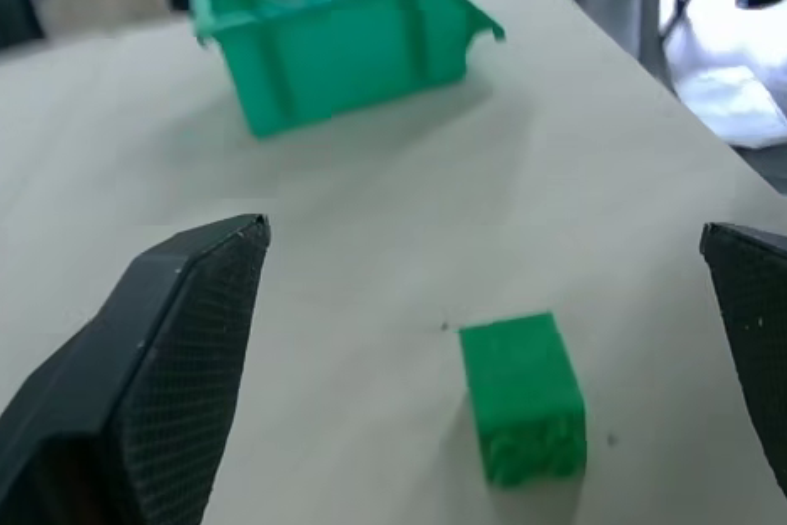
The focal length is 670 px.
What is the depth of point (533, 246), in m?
0.311
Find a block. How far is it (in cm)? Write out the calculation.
Pixel: (523, 397)
Edges: (513, 318), (539, 479)
Apparent span = √((539 - 513)² + (479 - 318)²) = 163 px
True span ≈ 5.1 cm
Distance from the camera = focal length × true span / apparent span = 670 × 5.1 / 163 = 21.0 cm
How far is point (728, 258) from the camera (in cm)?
9.6
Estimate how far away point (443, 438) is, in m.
0.227
